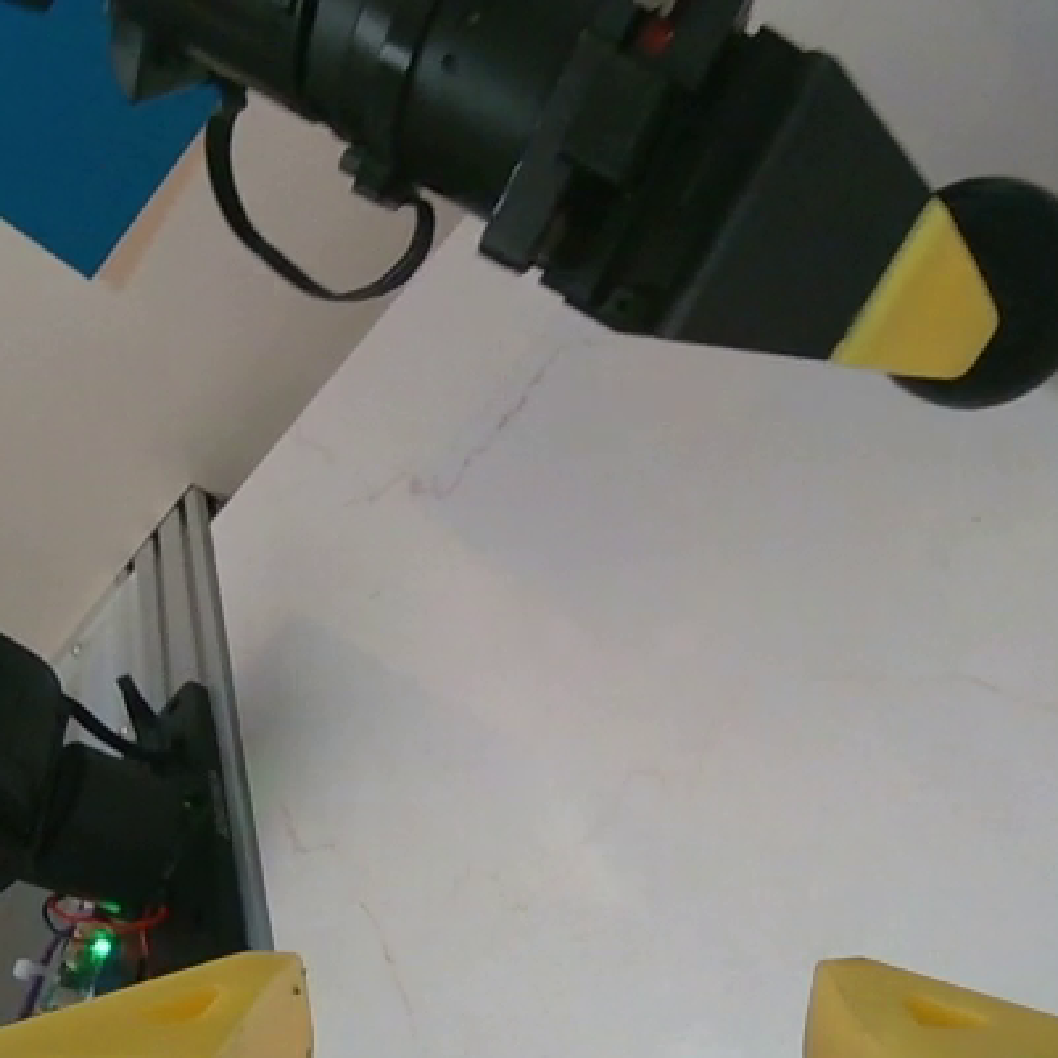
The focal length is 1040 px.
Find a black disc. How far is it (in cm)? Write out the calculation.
Pixel: (1032, 249)
Opposite edges: (978, 408), (1032, 185)
Apparent size = sqrt((1032 - 978)^2 + (408 - 185)^2) = 229 px
Physical size ≈ 4.6 cm
Distance = focal length * physical size / apparent size = 1040 * 4.6 / 229 = 20.9 cm
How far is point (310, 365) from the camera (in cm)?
68.4
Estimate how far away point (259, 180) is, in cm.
60.9
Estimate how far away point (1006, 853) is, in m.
0.22
